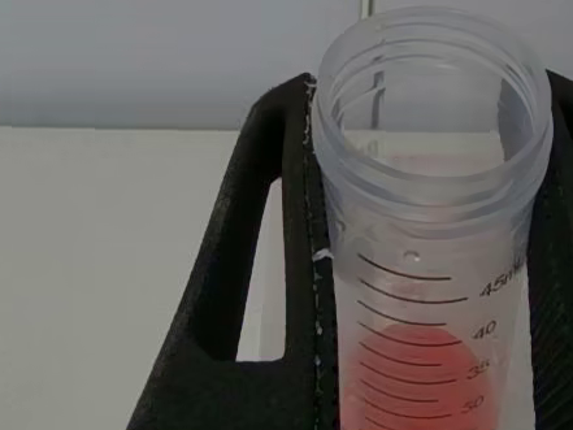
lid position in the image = no lid visible
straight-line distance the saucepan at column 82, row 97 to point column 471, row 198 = not visible
